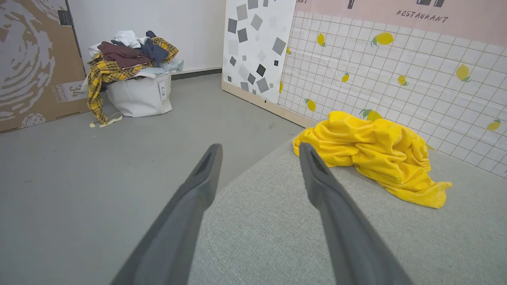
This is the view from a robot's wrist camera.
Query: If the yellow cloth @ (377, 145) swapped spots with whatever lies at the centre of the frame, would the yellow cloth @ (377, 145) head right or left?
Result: Left.
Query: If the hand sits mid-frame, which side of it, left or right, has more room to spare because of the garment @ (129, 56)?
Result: Right.
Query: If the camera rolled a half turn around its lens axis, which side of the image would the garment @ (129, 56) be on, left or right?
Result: Right.
